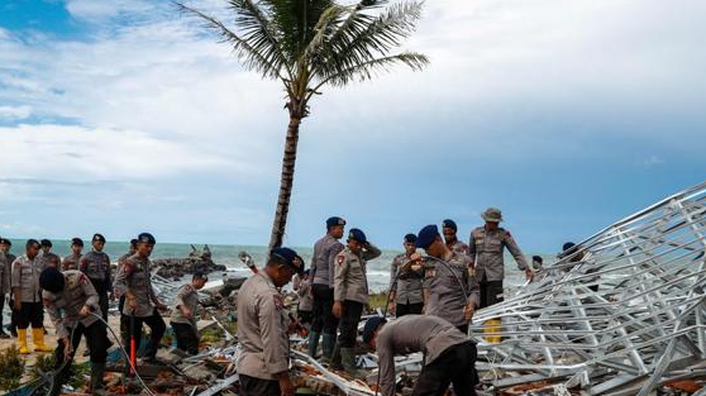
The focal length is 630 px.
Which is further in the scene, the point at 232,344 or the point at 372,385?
the point at 232,344

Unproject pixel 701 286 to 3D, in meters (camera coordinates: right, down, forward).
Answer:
(4.39, 1.12, 7.95)

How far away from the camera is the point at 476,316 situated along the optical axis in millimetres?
9723

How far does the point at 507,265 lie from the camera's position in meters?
62.8

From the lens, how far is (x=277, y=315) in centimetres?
488

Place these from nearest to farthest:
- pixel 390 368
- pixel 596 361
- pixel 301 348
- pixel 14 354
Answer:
pixel 390 368, pixel 596 361, pixel 14 354, pixel 301 348

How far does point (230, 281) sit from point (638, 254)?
17954mm

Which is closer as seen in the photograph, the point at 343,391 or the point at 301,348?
the point at 343,391

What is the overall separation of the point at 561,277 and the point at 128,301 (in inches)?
258

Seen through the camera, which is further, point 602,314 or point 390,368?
point 602,314

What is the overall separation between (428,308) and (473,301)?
0.52m

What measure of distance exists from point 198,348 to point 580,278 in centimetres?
633

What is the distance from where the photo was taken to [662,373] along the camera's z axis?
23.2ft

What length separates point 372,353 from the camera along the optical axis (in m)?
10.4

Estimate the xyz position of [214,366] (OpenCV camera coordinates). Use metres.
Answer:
(-2.05, 2.49, 9.35)

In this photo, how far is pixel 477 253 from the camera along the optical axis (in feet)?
34.8

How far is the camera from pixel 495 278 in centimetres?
1067

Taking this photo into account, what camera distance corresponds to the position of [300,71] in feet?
53.4

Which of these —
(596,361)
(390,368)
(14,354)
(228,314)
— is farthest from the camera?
(228,314)

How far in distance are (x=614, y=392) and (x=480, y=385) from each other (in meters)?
1.56

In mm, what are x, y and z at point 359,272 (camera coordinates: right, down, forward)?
(98, 1053, 8911)

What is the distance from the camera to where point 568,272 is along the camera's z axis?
9777 mm

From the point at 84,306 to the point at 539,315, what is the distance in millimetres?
6437
